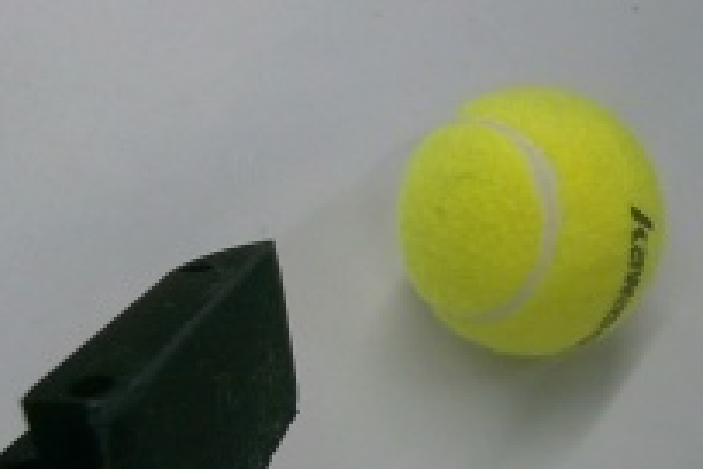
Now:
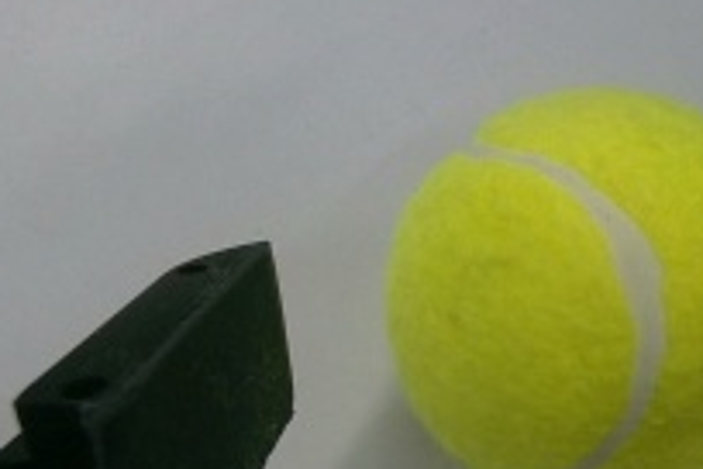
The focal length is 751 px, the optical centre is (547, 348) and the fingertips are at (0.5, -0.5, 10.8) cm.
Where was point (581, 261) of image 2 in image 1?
[512, 173]
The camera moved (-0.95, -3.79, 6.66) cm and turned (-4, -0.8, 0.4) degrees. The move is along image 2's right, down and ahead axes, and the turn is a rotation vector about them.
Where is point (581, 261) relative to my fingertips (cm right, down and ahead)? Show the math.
In image 1: (512, 173)
Lens distortion: small
Without the rotation = (512, 173) rotated by (4, 0.8, -0.4) degrees = (521, 117)
Disparity in y = 117 - 261 = -144 px
Pixels from centre = 117 - 348 = -231 px
Depth = (focal length × move down - pixels from centre × move ahead) / disparity = (751 × (-3.79) - (-231) × 6.66) / (-144) = (-2846.29 - (-1538.46)) / (-144) = -1307.83 / (-144) = 9.1 cm
Right of the camera = (x - centre x) × depth / focal length = (581 - 547) × 9.1 / 751 = 0.4 cm
Down from the camera = (y - centre y) × depth / focal length = (261 - 348) × 9.1 / 751 = -1.1 cm
Offset = (right, down, depth) - fingertips = (0.4, -1.1, 9.1) - (0.5, -0.5, 10.8) = (-0.1, -0.6, -1.7) cm
Between the fingers? maybe
